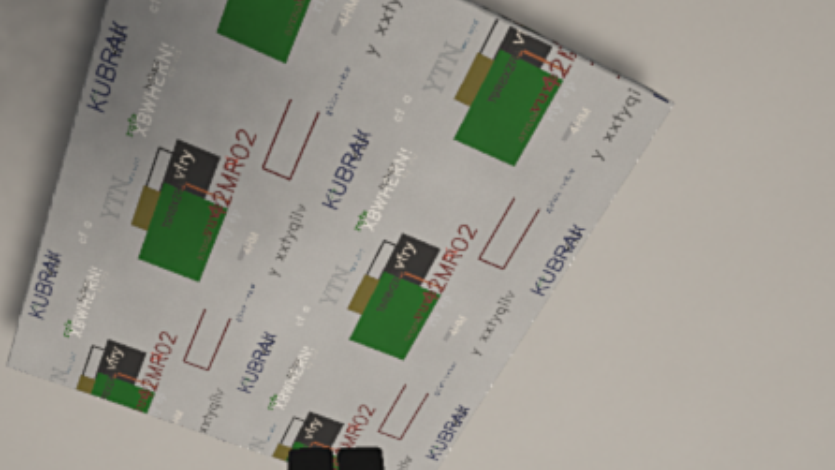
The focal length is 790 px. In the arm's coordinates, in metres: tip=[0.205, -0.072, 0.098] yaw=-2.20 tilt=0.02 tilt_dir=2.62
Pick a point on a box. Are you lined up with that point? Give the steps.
Box: at (313, 190)
Spot straight below the gripper: (329, 214)
Gap right in the picture ≈ -0.005 m
Gap up in the picture ≈ 0.009 m
Picture right, in the arm's axes = (cos(yaw), sin(yaw)) = (cos(-2.20), sin(-2.20)) = (-0.589, -0.808)
Picture up, in the arm's axes = (-sin(yaw), cos(yaw)) = (0.808, -0.589)
Move = gap right · picture right + gap up · picture up = -0.005 · (-0.589, -0.808) + 0.009 · (0.808, -0.589) = (0.010, -0.001) m
New position = tip + move = (0.205, -0.072) + (0.010, -0.001) = (0.215, -0.073) m
Length of the move = √(0.010² + (-0.001)²) = 0.010 m
Lined up (within 0.02 m)? 0.010 < 0.02, so yes
